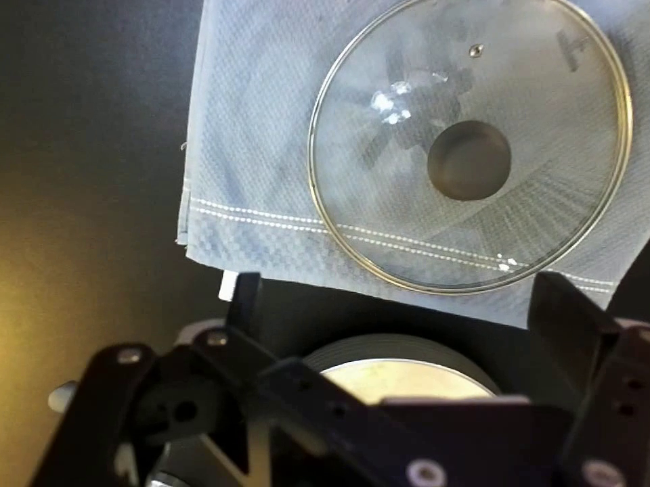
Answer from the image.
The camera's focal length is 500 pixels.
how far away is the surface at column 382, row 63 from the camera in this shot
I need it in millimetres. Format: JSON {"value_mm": 406}
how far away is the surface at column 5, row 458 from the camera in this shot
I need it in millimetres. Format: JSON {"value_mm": 595}
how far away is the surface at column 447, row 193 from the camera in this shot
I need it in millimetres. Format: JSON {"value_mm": 402}
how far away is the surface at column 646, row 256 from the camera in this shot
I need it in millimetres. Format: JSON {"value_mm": 464}
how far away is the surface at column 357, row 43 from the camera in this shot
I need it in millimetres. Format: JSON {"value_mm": 401}
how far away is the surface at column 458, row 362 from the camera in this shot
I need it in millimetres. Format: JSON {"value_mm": 459}
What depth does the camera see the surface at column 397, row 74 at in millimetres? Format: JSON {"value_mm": 408}
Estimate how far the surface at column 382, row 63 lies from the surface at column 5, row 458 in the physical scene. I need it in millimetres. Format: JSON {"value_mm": 631}
